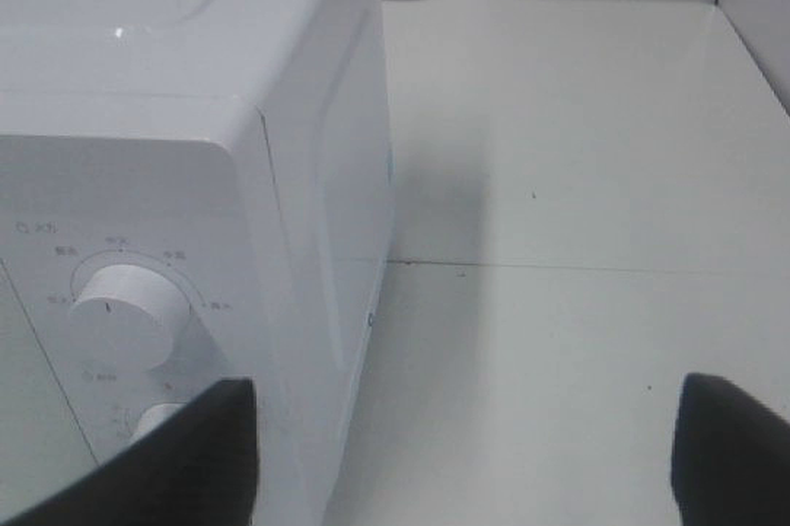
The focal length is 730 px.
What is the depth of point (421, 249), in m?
0.60
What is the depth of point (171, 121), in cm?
24.0
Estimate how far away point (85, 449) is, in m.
0.33
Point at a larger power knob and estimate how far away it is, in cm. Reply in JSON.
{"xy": [131, 315], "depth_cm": 25.3}
